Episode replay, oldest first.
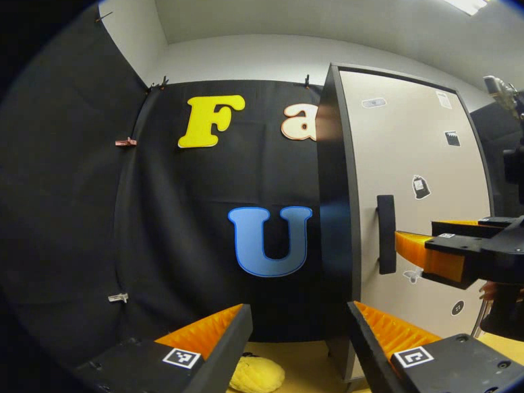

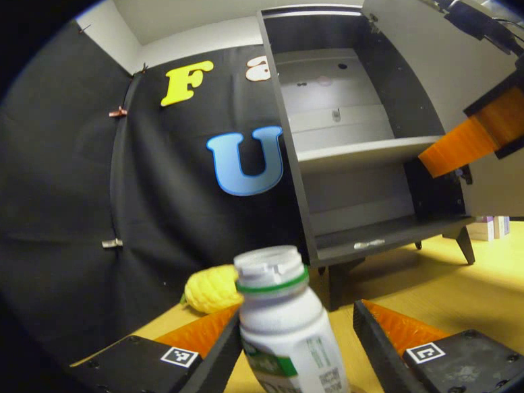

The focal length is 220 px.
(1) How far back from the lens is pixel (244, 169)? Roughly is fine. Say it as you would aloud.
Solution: eight hundred eighty millimetres
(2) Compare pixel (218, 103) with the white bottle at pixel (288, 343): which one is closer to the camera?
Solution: the white bottle at pixel (288, 343)
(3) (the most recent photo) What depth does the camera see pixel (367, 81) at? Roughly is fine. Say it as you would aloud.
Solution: six hundred forty-three millimetres
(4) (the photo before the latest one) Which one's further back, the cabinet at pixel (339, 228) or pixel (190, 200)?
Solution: pixel (190, 200)
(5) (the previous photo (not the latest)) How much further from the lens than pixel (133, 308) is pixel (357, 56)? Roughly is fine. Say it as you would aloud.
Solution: four hundred twenty-four millimetres
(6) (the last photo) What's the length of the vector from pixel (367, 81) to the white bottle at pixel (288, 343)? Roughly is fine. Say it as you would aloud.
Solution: eight hundred ninety-six millimetres
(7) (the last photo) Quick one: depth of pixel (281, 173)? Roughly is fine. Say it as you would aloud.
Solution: eight hundred sixty millimetres
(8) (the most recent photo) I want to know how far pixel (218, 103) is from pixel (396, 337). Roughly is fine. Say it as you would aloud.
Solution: one thousand ninety-three millimetres
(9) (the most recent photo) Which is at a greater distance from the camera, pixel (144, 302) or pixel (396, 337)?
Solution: pixel (144, 302)
